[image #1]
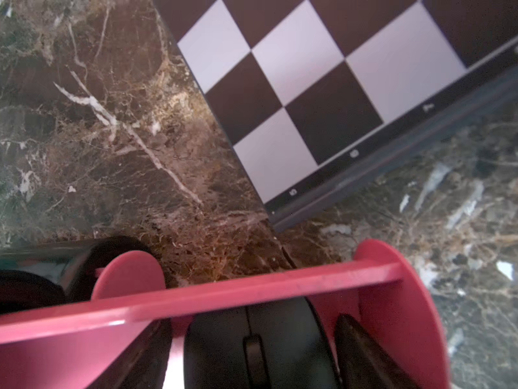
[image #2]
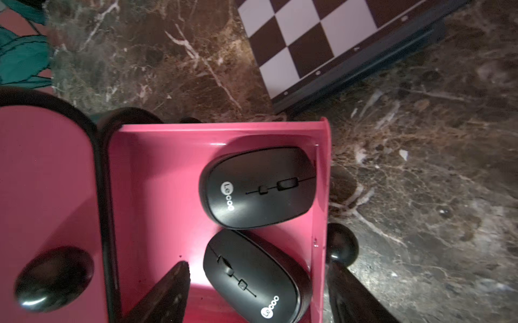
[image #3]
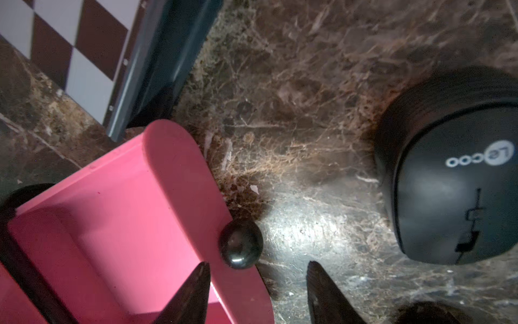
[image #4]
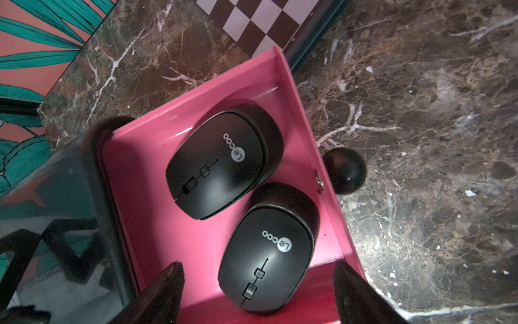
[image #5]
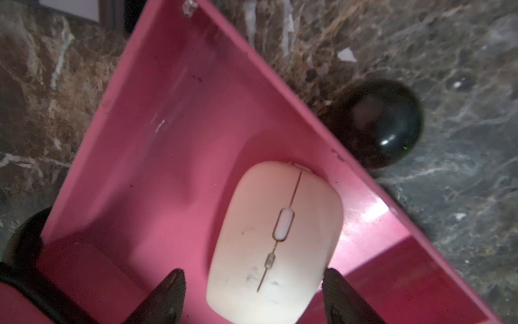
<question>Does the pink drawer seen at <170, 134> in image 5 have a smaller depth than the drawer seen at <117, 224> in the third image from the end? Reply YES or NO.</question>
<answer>YES</answer>
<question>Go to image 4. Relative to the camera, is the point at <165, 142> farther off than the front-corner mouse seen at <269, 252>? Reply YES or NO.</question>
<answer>YES</answer>
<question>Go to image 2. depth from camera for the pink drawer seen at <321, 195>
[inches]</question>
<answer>5.0 inches</answer>
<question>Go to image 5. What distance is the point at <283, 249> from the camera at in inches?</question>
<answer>3.5 inches</answer>
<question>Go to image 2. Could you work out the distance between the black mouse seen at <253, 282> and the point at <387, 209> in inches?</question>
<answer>4.9 inches</answer>
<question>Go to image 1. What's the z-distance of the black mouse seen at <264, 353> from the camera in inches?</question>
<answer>2.9 inches</answer>
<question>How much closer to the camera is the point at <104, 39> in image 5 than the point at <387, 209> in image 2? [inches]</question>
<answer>1.7 inches</answer>
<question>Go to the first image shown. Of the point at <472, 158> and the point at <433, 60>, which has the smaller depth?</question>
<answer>the point at <433, 60></answer>
